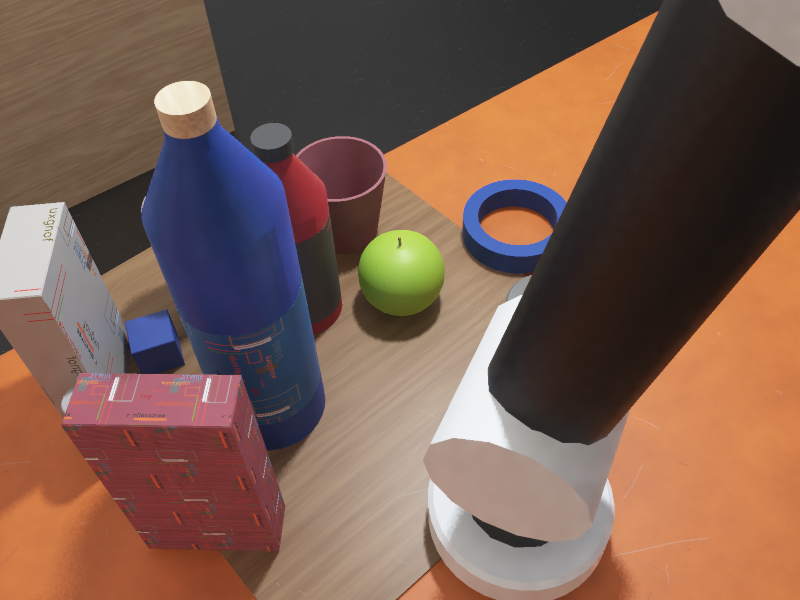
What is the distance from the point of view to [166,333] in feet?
2.212

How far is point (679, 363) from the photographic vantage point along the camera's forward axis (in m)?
0.685

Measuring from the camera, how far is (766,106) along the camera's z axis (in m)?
0.237

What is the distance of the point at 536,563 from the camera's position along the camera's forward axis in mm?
541

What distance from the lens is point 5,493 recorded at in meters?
0.629

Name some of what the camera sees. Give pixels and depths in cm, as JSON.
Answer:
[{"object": "box", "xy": [57, 301], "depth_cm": 55.3}]

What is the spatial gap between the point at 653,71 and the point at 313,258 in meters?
0.413

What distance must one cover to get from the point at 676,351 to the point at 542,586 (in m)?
0.240

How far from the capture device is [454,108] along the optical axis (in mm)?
2246

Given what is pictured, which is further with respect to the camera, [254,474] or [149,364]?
[149,364]

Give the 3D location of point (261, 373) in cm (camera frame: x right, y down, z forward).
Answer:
(-9.7, 5.2, 56.0)

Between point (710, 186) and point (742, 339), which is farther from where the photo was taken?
point (742, 339)

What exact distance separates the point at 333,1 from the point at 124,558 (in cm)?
234.7

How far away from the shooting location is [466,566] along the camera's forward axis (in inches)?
21.43

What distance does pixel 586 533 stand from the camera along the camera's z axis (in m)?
0.553

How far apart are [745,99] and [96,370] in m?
0.521

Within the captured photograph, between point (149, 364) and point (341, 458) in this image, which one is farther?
point (149, 364)

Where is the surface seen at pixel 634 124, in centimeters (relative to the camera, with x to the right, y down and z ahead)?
(8.2, -6.1, 27.7)
